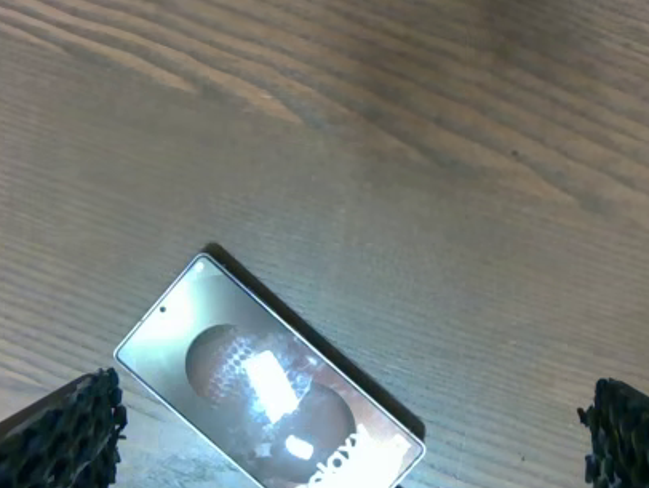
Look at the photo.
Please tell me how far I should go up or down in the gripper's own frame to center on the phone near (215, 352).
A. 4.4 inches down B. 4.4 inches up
A
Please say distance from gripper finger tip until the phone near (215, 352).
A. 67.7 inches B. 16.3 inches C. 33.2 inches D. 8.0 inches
D
